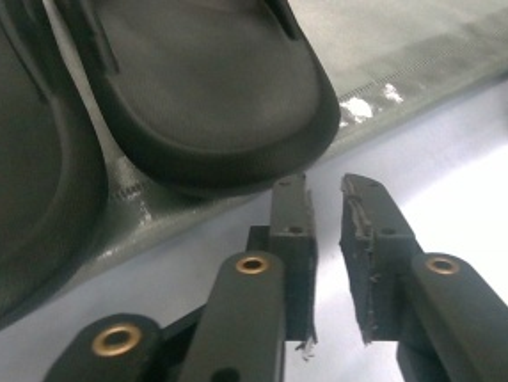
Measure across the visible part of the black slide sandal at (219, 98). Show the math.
Physical span: about 8.9 cm
Endpoints: (96, 98), (334, 98)
Span in the image = 334 - 96 = 238 px
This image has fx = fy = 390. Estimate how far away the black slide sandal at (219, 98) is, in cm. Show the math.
Depth = focal length * physical span / span in the image = 390 * 8.9 / 238 = 14.6 cm
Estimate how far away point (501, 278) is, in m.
0.142
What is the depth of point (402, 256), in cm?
8.1
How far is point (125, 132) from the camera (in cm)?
13.2
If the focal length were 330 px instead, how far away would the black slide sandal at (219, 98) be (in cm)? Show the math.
Depth = focal length * physical span / span in the image = 330 * 8.9 / 238 = 12.3 cm
